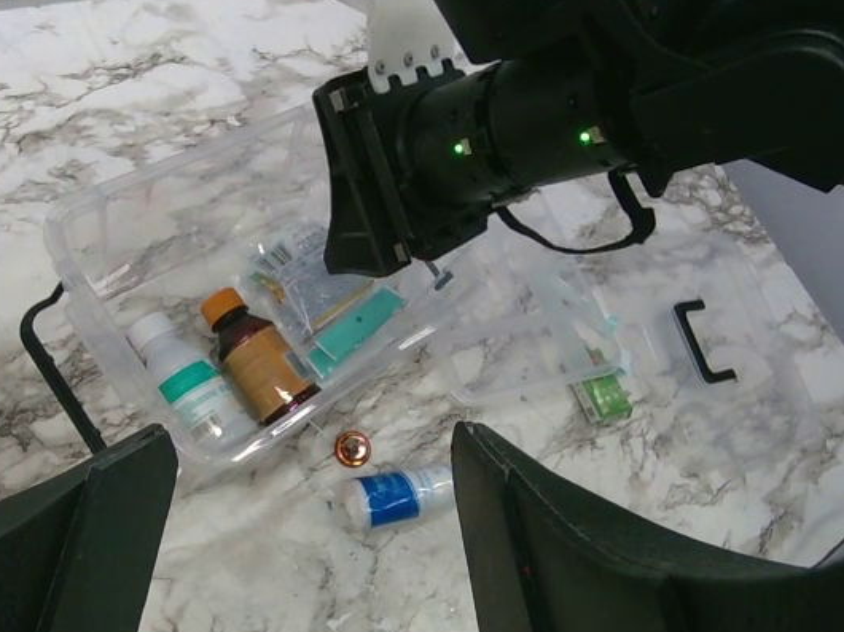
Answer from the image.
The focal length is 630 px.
The off-center distance of the white bottle near (394, 497) from the gripper centerline is 4.3 cm right.
Relative to the gripper, the brown bottle near (260, 362) is on the left.
The white bottle near (394, 497) lies ahead of the gripper tips, along the gripper axis, by 11.3 cm.
The distance between the lens and the brown bottle near (260, 362) is 40.2 cm.
